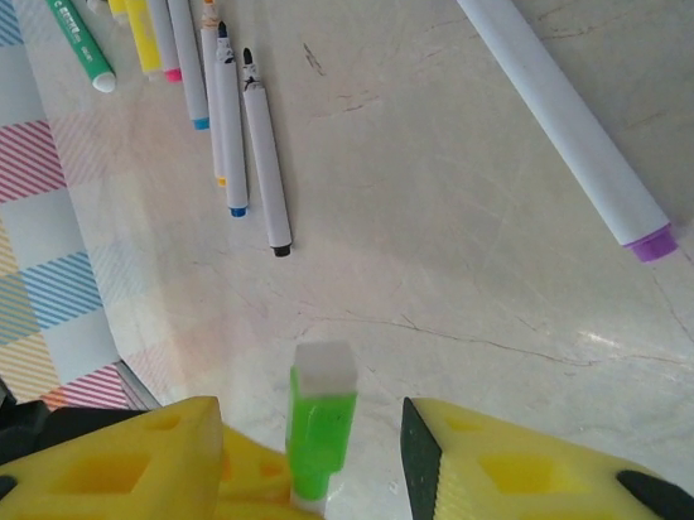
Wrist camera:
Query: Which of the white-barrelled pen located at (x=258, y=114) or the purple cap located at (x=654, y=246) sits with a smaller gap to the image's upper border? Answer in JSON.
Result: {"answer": "the white-barrelled pen"}
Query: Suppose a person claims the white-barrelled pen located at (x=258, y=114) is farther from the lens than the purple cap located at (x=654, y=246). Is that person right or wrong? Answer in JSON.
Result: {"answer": "right"}
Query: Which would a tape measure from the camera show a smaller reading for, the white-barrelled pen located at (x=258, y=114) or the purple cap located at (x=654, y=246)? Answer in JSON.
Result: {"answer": "the purple cap"}
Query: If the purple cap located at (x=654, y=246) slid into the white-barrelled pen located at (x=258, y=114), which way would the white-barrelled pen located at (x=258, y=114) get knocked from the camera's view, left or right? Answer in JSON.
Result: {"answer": "left"}
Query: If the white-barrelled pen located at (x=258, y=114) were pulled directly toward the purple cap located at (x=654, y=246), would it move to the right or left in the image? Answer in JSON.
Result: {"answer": "right"}
